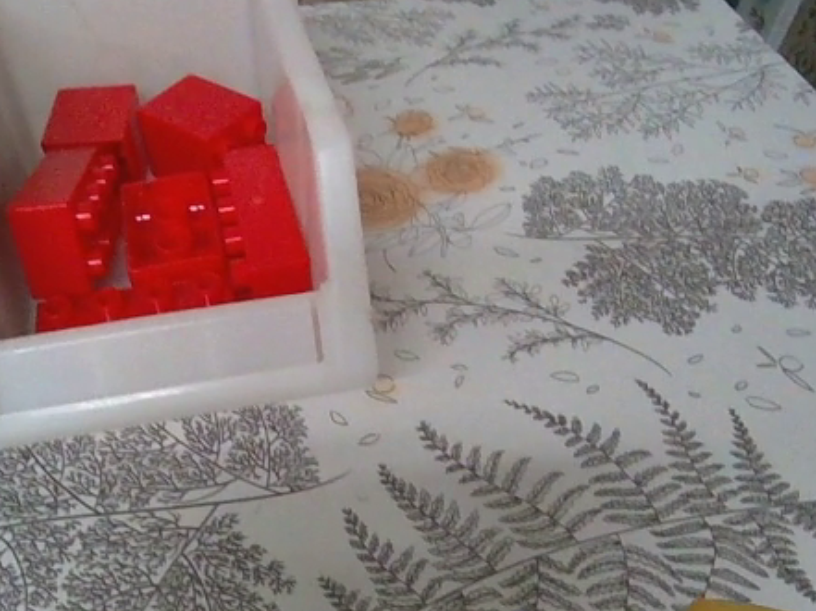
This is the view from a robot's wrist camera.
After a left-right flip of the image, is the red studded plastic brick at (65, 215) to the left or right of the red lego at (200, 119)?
right
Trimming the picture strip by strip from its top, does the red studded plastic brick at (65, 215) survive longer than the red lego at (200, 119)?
yes
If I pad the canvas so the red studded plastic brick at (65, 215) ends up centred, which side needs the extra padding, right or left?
left
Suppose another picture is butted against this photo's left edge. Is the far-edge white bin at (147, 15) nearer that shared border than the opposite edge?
yes
